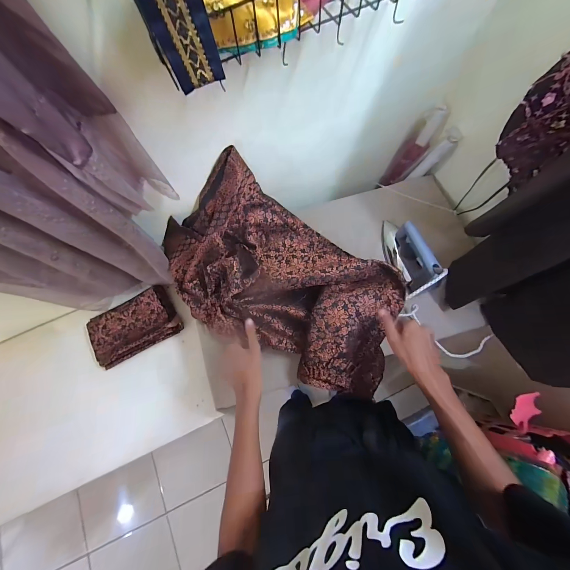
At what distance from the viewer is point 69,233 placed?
0.50m

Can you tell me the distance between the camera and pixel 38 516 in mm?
1339

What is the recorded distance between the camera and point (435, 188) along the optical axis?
769mm

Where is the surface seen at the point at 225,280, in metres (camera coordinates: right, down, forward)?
(-0.147, -0.012, 0.604)

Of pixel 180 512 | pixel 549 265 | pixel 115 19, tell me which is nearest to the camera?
pixel 115 19

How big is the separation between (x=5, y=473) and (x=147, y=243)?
947 mm

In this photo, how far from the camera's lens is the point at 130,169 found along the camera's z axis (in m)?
0.47

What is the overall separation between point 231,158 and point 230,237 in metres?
0.21

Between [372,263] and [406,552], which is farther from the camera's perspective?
[372,263]

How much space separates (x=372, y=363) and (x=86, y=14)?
741 millimetres

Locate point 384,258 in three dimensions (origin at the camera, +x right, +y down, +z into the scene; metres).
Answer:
(0.285, -0.076, 0.701)

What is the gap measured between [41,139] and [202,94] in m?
0.25

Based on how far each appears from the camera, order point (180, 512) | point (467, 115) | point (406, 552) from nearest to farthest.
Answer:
point (406, 552) → point (467, 115) → point (180, 512)

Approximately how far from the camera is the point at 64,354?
3.379ft

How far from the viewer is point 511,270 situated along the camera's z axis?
0.57m

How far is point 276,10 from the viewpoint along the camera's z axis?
10.47 inches

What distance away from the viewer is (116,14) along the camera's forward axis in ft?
0.99

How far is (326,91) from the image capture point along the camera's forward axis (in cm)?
50.1

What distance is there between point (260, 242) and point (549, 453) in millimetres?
798

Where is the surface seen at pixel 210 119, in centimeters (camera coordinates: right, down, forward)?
(-14.1, -31.4, 46.4)

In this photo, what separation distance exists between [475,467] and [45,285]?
92.2 cm

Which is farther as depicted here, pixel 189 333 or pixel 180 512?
pixel 180 512

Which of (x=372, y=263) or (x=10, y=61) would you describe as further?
(x=372, y=263)
